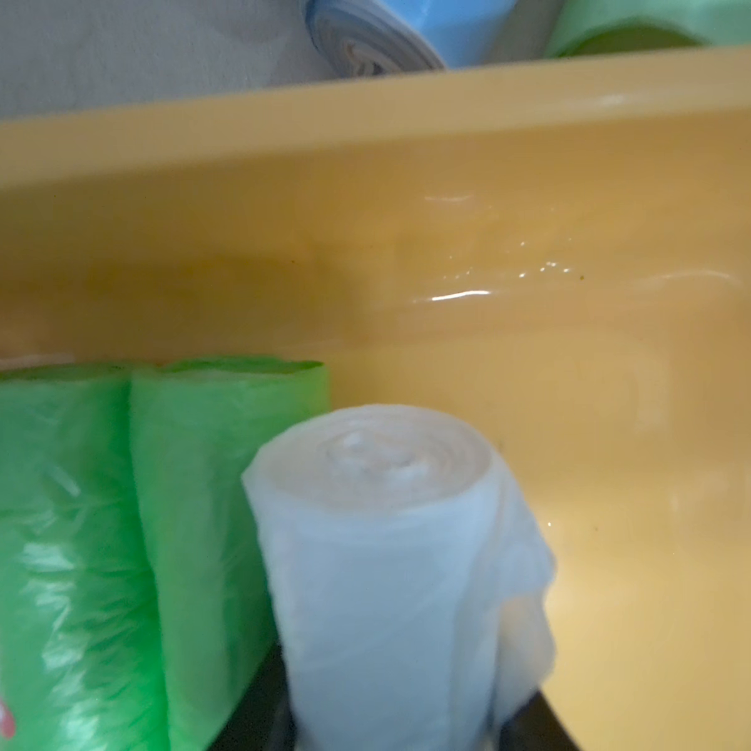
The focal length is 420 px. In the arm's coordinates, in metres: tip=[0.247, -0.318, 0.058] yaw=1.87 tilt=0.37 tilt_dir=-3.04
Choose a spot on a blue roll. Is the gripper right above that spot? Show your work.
Blue roll: pixel (373, 37)
Where the gripper would land: (384, 516)
Gap right in the image ≈ -0.003 m
Gap up in the image ≈ 0.115 m
Image right, in the arm's axes = (cos(yaw), sin(yaw)) = (cos(1.87), sin(1.87)) = (-0.295, 0.956)
Image up, in the arm's axes = (-sin(yaw), cos(yaw)) = (-0.956, -0.295)
Move = gap right · image right + gap up · image up = -0.003 · (-0.295, 0.956) + 0.115 · (-0.956, -0.295) = (-0.109, -0.037) m
Goal = tip + move = (0.247, -0.318) + (-0.109, -0.037) = (0.138, -0.355) m
Length of the move = √((-0.109)² + (-0.037)²) = 0.115 m
Lined up (within 0.02 m)? 0.115 ≥ 0.02, so no
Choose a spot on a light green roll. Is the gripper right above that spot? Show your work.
Light green roll: pixel (658, 27)
Where the gripper would land: (384, 516)
Gap right in the image ≈ 0.055 m
Gap up in the image ≈ 0.117 m
Image right, in the arm's axes = (cos(yaw), sin(yaw)) = (cos(1.87), sin(1.87)) = (-0.295, 0.956)
Image up, in the arm's axes = (-sin(yaw), cos(yaw)) = (-0.956, -0.295)
Move = gap right · image right + gap up · image up = 0.055 · (-0.295, 0.956) + 0.117 · (-0.956, -0.295) = (-0.128, 0.018) m
Goal = tip + move = (0.247, -0.318) + (-0.128, 0.018) = (0.119, -0.300) m
Length of the move = √((-0.128)² + 0.018²) = 0.129 m
Lined up (within 0.02 m)? 0.129 ≥ 0.02, so no
